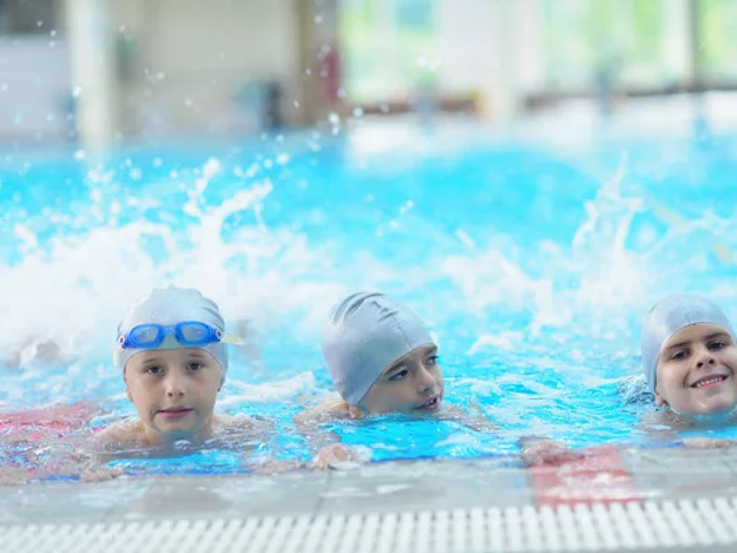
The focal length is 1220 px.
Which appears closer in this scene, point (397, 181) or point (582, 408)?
point (582, 408)

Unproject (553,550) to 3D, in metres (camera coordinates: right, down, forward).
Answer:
(0.40, 0.59, 2.64)

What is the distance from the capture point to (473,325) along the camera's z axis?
6.51 metres

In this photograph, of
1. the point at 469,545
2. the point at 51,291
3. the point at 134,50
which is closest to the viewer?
the point at 469,545

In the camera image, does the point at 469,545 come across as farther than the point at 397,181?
No

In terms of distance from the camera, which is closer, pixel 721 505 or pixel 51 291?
pixel 721 505

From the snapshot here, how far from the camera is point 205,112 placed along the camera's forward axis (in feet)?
76.2

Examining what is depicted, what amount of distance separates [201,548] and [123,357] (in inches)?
54.0

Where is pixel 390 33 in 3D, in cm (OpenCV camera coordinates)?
(55, -605, 3042)

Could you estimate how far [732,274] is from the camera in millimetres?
7504

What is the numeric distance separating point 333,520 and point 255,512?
23 centimetres

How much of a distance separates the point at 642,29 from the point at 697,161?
21.3 meters

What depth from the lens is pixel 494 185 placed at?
38.3 ft

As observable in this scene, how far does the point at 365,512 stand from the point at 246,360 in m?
2.95

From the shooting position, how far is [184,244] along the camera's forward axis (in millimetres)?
7611

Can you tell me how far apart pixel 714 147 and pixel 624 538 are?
1186cm

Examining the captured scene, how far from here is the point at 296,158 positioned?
15.3 metres

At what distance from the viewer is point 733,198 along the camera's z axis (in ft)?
33.0

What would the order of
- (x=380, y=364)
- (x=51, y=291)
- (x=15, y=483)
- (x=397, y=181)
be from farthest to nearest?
1. (x=397, y=181)
2. (x=51, y=291)
3. (x=380, y=364)
4. (x=15, y=483)

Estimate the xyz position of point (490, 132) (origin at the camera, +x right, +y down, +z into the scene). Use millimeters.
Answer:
(1838, -2183, 18425)

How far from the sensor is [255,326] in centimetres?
646

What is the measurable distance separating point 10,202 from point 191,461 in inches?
321

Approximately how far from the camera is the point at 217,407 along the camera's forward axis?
15.6ft
